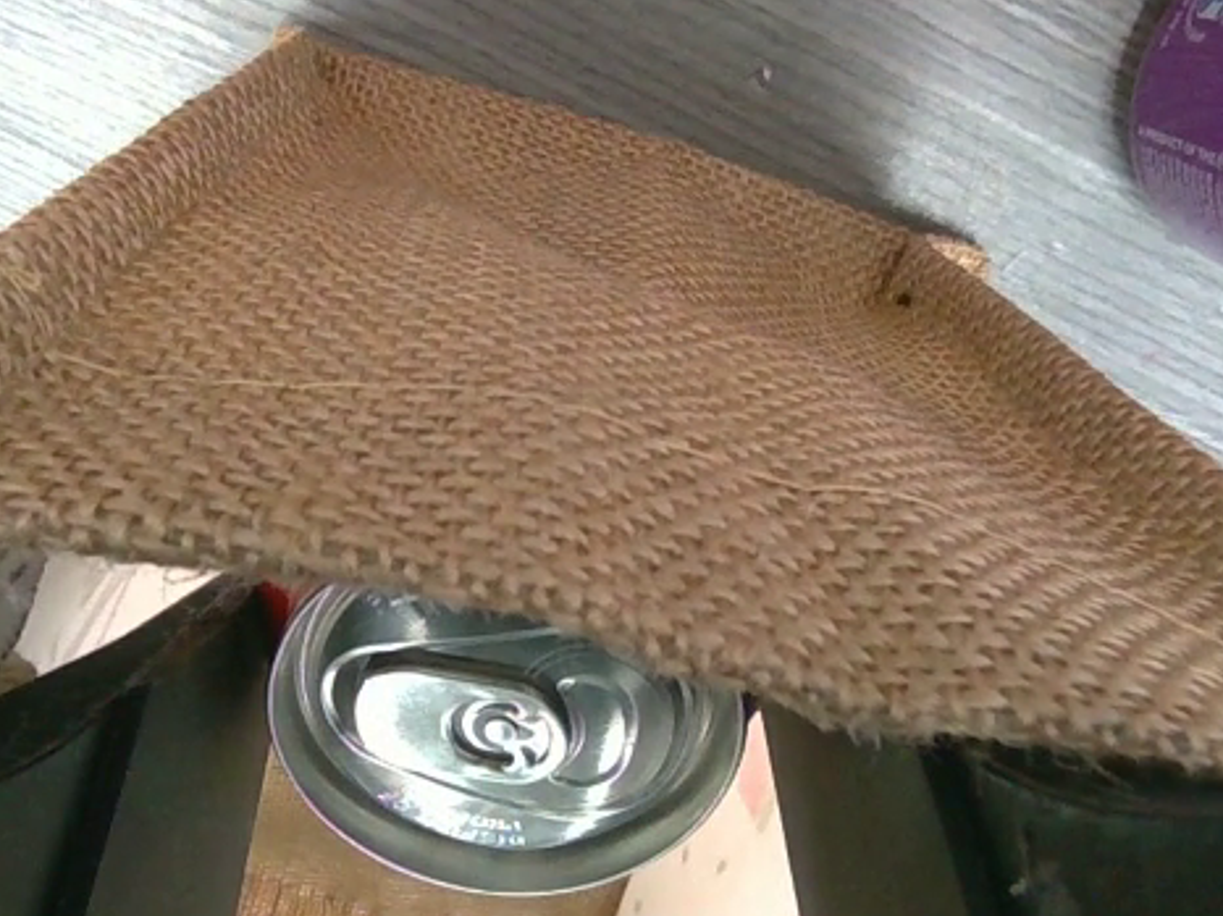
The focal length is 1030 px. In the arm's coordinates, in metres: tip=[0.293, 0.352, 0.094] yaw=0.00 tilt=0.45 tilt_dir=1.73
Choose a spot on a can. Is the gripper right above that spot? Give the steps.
Can: pixel (497, 754)
Going straight down, the gripper lands at: (516, 586)
Offset right in the image ≈ 0.002 m
Offset up in the image ≈ 0.002 m
Image right, in the arm's axes = (cos(yaw), sin(yaw)) = (cos(0.00), sin(0.00)) = (1.000, 0.000)
Image up, in the arm's axes = (-sin(yaw), cos(yaw)) = (0.000, 1.000)
Move = offset right × image right + offset up × image up = 0.002 × (1.000, 0.000) + 0.002 × (0.000, 1.000) = (0.002, 0.002) m
New position = tip + move = (0.293, 0.352) + (0.002, 0.002) = (0.295, 0.354) m
Distance to move = √(0.002² + 0.002²) = 0.003 m
Lined up (within 0.02 m)? 0.003 < 0.02, so yes
